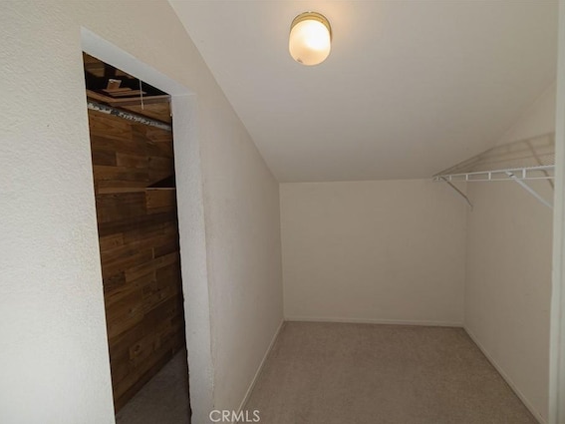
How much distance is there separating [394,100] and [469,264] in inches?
83.6

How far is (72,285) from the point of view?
795 millimetres

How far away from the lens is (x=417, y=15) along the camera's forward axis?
131cm

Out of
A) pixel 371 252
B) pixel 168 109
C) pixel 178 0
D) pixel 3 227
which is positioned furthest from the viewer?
pixel 371 252

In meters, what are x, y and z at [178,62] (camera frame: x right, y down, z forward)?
(-0.45, -0.66, 1.33)

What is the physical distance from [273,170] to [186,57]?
5.55ft

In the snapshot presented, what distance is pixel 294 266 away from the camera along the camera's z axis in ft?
11.5

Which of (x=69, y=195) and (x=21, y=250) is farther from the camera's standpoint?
(x=69, y=195)

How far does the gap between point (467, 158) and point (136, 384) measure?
329 cm

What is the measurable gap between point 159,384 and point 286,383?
3.25 feet

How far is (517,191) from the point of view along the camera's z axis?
211cm

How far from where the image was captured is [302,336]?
3.11 metres

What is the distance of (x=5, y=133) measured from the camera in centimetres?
64

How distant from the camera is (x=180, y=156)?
4.92ft

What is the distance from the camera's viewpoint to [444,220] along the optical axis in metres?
3.13

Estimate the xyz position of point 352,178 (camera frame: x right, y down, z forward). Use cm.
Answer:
(76, -37, 320)

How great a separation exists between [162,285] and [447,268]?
2.88 metres

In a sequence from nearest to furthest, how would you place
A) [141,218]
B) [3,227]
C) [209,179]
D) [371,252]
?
[3,227] → [209,179] → [141,218] → [371,252]

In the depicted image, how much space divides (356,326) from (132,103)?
298cm

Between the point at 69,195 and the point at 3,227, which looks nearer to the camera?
the point at 3,227

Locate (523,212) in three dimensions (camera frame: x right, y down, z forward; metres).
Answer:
(1.70, 0.00, 2.03)

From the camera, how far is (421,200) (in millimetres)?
3182

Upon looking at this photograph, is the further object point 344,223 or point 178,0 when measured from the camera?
point 344,223
